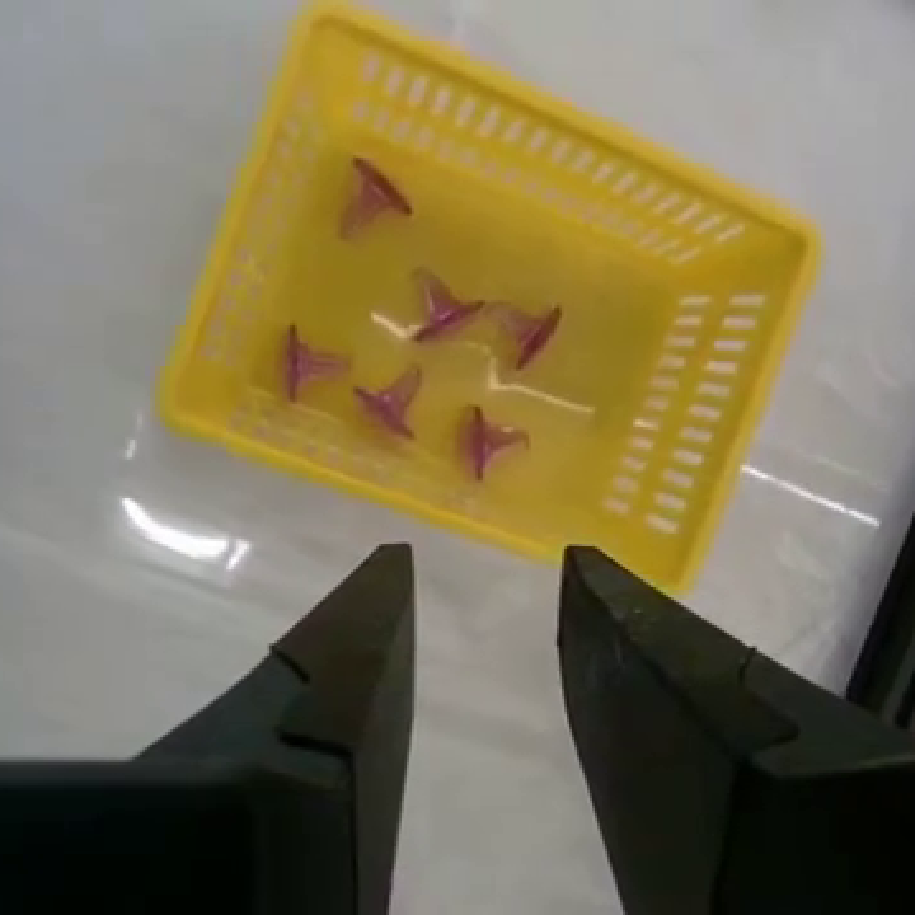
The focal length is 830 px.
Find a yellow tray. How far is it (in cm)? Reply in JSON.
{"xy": [568, 219], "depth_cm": 26.6}
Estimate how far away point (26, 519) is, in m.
0.26
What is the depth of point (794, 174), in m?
0.29
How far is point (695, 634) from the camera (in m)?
0.08
